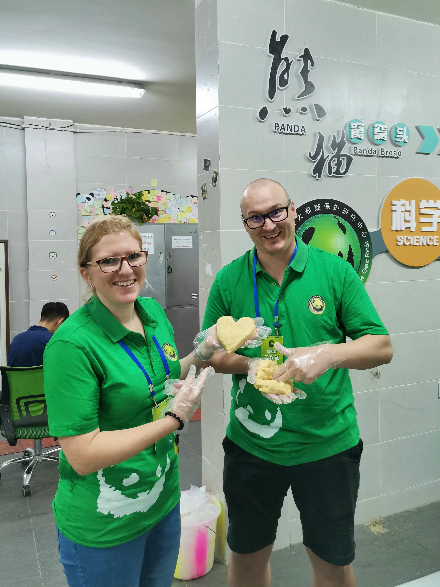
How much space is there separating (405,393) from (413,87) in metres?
1.82

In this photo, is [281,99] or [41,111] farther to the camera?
[41,111]

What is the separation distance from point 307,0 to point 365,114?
2.17 feet

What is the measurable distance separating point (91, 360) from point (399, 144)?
2278 mm

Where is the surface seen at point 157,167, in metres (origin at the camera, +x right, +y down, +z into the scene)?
(-0.74, -1.51, 5.50)

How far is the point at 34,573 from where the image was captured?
2318mm

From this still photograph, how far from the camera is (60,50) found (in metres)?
3.24

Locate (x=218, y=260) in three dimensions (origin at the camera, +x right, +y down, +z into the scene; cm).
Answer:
(-1, -16, 229)

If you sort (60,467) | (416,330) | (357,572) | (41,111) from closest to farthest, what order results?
(60,467) < (357,572) < (416,330) < (41,111)

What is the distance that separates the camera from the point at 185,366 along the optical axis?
1547 millimetres

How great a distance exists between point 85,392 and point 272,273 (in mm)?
742

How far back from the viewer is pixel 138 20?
2795mm

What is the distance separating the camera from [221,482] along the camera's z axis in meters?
2.38

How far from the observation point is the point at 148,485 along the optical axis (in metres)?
1.27

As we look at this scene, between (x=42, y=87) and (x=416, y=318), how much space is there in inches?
138

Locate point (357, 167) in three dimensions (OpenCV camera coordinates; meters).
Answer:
(0.77, -0.70, 2.57)

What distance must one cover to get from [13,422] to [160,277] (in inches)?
97.4

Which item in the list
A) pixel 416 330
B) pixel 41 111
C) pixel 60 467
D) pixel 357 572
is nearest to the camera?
pixel 60 467

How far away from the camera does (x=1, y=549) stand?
2504mm

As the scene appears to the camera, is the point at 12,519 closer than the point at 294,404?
No

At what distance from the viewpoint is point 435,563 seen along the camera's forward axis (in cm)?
232

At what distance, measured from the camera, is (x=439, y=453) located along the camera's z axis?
2885 mm
